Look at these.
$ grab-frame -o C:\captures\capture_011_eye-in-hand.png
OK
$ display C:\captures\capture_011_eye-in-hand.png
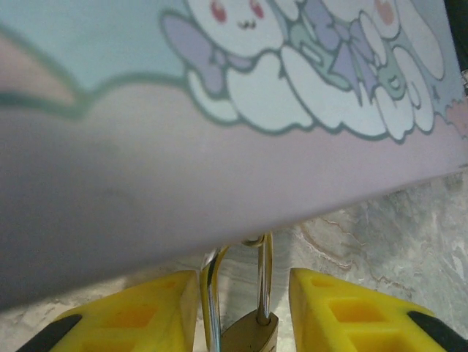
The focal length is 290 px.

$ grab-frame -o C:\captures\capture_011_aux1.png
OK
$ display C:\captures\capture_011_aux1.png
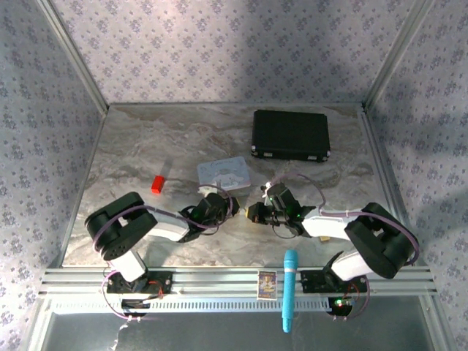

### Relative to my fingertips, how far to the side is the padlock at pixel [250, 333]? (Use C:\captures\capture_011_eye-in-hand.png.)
0.2 inches right

